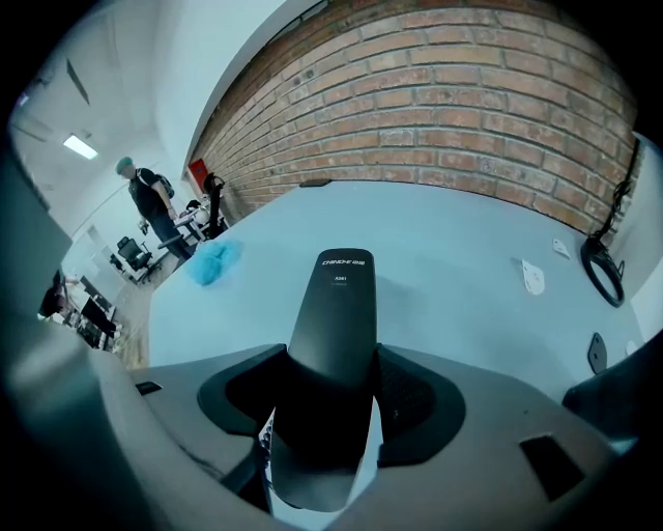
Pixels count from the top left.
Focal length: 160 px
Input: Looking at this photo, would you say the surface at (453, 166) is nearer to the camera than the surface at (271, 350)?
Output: nope
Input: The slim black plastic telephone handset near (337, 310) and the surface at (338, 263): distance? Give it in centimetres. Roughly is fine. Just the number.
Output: 3
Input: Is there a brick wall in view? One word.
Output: Yes
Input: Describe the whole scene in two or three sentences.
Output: A gripper with black fingers is holding a slim black device with white lettering over a pale tabletop. A fluffy blue item is on the left of the table and a black loop-shaped item is on the right, with a brick wall behind. In the background on the left, a person in dark clothes and a green cap stands near some office furniture.
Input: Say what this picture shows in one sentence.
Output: A wide-angle gripper view of a slim black device held between two dark fingers above a pale table, next to a brick wall in an office-like room.
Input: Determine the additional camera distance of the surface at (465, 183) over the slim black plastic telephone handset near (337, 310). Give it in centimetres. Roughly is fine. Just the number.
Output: 25
